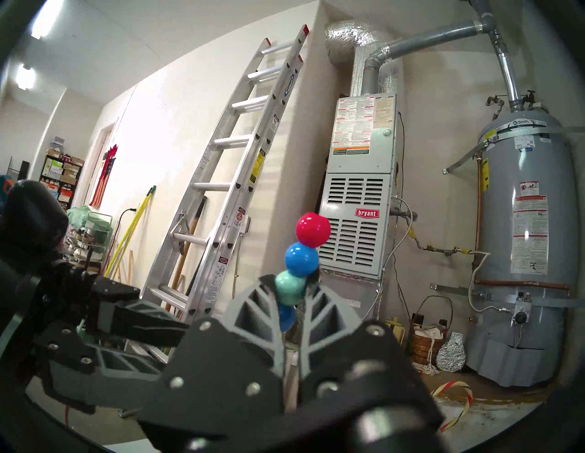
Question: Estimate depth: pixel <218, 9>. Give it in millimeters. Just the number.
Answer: 1785

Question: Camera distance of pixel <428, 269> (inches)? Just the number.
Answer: 59.8

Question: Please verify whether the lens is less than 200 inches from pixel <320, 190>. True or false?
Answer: true

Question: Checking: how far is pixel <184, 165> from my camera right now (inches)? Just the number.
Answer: 71.1

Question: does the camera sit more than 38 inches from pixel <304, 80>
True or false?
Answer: true

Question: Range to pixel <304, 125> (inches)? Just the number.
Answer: 61.0

